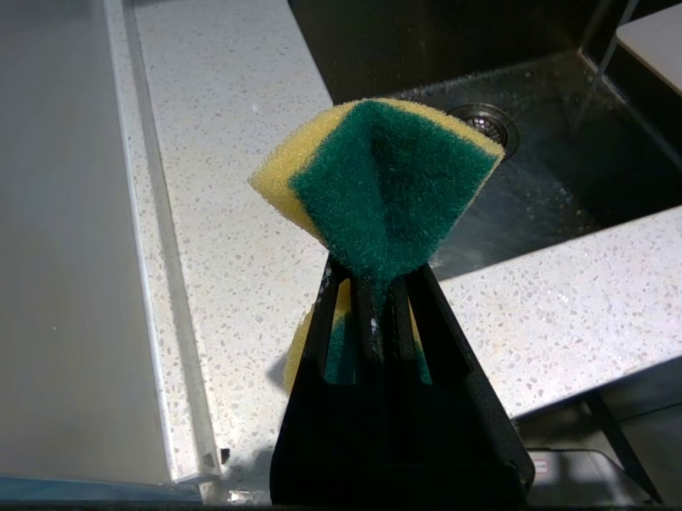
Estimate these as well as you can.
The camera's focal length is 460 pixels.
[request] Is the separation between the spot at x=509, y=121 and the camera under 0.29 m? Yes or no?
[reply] No.
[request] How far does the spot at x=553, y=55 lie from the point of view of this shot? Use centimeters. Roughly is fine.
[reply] 75 cm or so.
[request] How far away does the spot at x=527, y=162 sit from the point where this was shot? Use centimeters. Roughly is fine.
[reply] Close to 64 cm.
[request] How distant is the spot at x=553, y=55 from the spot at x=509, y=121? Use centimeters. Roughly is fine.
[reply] roughly 17 cm
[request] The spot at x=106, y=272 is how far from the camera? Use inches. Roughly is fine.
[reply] The camera is 9 in from the spot at x=106, y=272.
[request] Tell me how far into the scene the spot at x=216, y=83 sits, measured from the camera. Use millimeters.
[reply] Somewhere near 423 mm.
